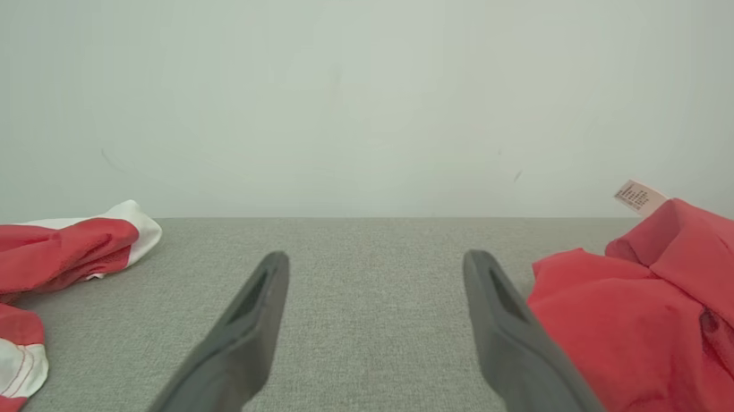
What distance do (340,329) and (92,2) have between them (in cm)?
54.7

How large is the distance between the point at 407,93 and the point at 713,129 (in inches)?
18.58

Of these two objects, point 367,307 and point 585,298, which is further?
point 367,307

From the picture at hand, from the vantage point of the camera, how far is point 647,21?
1.959 feet

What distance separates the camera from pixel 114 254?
14.42 inches

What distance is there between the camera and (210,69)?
596 millimetres

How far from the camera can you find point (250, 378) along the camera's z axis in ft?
0.27

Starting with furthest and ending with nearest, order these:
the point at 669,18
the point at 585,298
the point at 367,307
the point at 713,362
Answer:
the point at 669,18 > the point at 367,307 > the point at 585,298 > the point at 713,362

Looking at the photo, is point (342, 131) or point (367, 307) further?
point (342, 131)

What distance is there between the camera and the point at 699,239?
236 millimetres

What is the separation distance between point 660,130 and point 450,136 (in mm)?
318

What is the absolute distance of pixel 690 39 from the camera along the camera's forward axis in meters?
0.61

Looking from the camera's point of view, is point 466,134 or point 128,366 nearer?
point 128,366

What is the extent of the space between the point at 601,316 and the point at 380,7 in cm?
48.1

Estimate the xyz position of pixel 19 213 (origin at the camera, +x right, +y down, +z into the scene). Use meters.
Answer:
(-0.527, 0.010, 0.647)

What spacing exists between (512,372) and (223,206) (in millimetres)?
629

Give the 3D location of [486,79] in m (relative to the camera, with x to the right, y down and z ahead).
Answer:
(0.165, -0.174, 0.614)

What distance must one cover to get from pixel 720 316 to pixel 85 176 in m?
0.74

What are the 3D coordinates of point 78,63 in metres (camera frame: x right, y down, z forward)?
(-0.381, -0.188, 0.586)

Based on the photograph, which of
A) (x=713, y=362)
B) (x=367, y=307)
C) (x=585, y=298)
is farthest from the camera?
(x=367, y=307)

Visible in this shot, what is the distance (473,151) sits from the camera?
2.124 feet

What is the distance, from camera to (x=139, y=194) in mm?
646

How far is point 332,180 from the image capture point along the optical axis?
0.65 m
